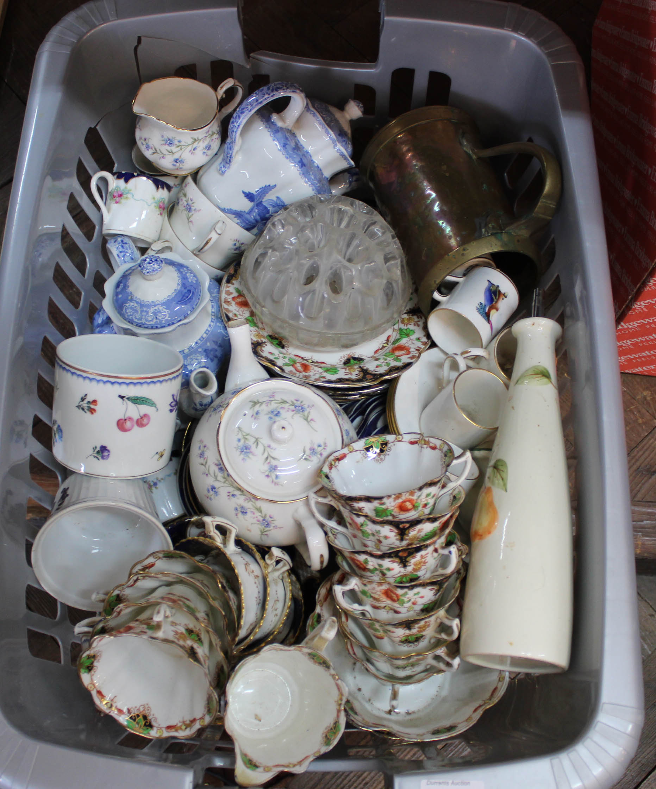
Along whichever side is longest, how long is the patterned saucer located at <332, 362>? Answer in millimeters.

Around 155 millimeters long.

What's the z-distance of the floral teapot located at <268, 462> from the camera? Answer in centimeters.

Maybe 58.9 centimeters.

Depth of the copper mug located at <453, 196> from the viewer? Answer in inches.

Roughly 26.5 inches.

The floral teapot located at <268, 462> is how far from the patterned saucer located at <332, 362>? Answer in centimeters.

Approximately 13.5 centimeters.

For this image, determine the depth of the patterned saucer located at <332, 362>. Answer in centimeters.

The depth is 69.6 centimeters.

